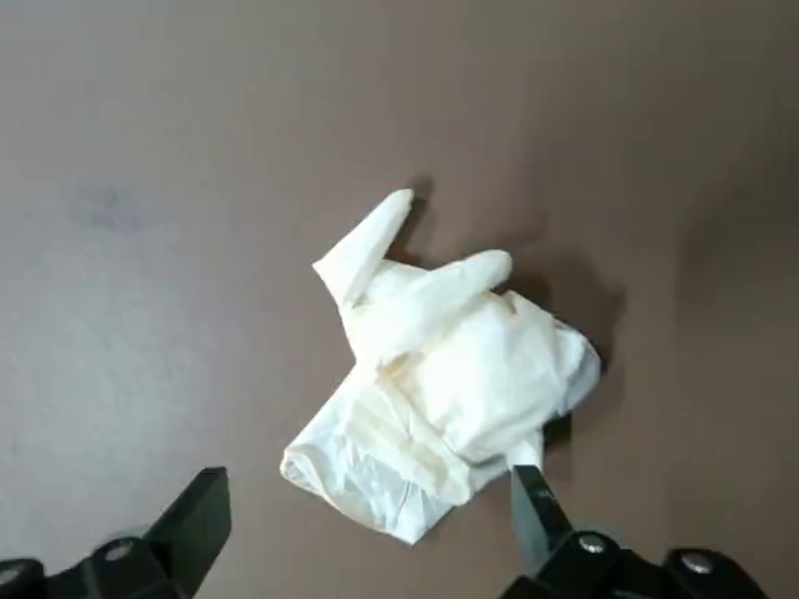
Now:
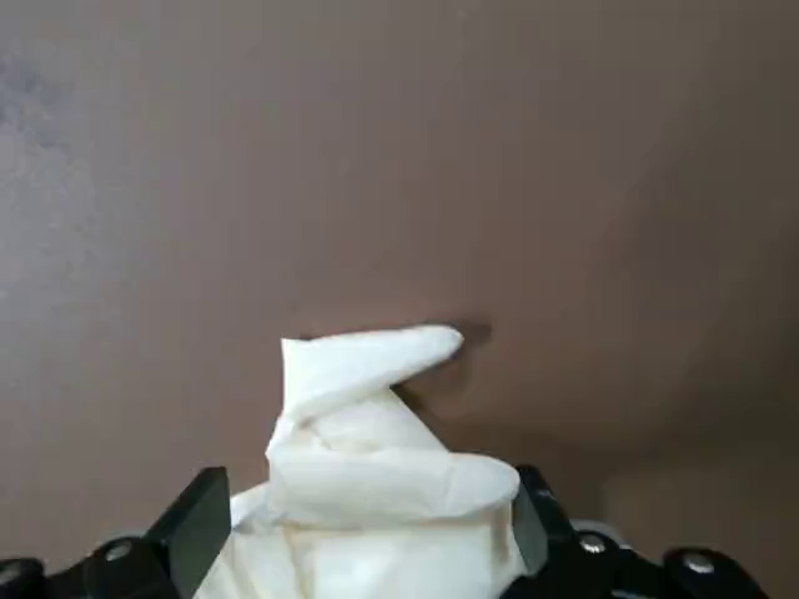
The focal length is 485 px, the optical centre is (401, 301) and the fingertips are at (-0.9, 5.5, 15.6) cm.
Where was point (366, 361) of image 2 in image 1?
[365, 239]
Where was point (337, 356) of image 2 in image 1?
[346, 247]
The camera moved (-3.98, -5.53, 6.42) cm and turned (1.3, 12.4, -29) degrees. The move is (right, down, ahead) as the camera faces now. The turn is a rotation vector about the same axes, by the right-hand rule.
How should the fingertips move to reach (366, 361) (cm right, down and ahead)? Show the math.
In image 1: (365, 239)
Lens distortion: small
With the camera's turn undone = (365, 239) rotated by (-1.3, -12.4, 29) degrees = (295, 211)
Shift in y = 211 − 361 = -150 px
Pixels from centre = 211 − 301 = -90 px
Depth = (focal length × move down − pixels from centre × move ahead) ÷ shift = (485 × (-5.53) − (-90) × 6.42) ÷ (-150) = (-2682.05 − (-577.8)) ÷ (-150) = -2104.25 ÷ (-150) = 14.0 cm
Right of the camera = (x − centre x) × depth ÷ focal length = (366 − 401) × 14.0 ÷ 485 = -1.0 cm
Down from the camera = (y − centre y) × depth ÷ focal length = (361 − 301) × 14.0 ÷ 485 = 1.7 cm
From the fingertips = (right, down, depth) − fingertips = (-1.0, 1.7, 14.0) − (-0.9, 5.5, 15.6) = (-0.1, -3.8, -1.6) cm
Between the fingers? no
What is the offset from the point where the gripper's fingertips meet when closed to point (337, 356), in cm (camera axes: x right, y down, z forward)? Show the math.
In image 1: (346, 247)
Lens distortion: small
With the camera's turn undone = (346, 247) rotated by (-1.3, -12.4, 29) degrees = (273, 208)
Shift in y = 208 − 356 = -148 px
Pixels from centre = 208 − 301 = -93 px
Depth = (focal length × move down − pixels from centre × move ahead) ÷ shift = (485 × (-5.53) − (-93) × 6.42) ÷ (-148) = (-2682.05 − (-597.06)) ÷ (-148) = -2084.99 ÷ (-148) = 14.1 cm
Right of the camera = (x − centre x) × depth ÷ focal length = (337 − 401) × 14.1 ÷ 485 = -1.9 cm
Down from the camera = (y − centre y) × depth ÷ focal length = (356 − 301) × 14.1 ÷ 485 = 1.6 cm
From the fingertips = (right, down, depth) − fingertips = (-1.9, 1.6, 14.1) − (-0.9, 5.5, 15.6) = (-1.0, -3.9, -1.5) cm
Between the fingers? no
